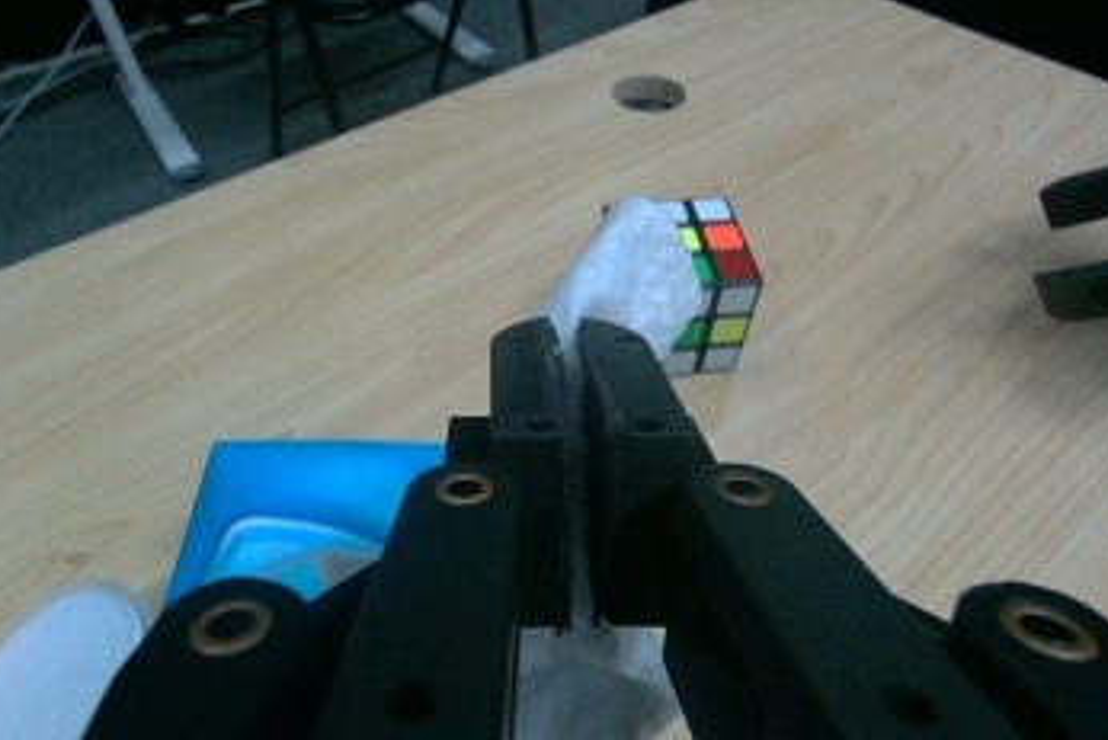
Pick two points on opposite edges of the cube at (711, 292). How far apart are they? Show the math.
Actual size ≈ 7.4 cm
Opposite edges: (710, 199), (713, 369)
Apparent size = √((713 - 710)² + (369 - 199)²) = 170 px
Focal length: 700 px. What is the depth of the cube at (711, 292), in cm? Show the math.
Depth = focal length × actual size / apparent size = 700 × 7.4 / 170 = 30.5 cm
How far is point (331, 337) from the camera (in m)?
0.338
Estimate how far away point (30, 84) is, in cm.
168.7
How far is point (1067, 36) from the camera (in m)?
0.582
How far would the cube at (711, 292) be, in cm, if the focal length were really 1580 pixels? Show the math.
Depth = focal length × actual size / apparent size = 1580 × 7.4 / 170 = 68.8 cm
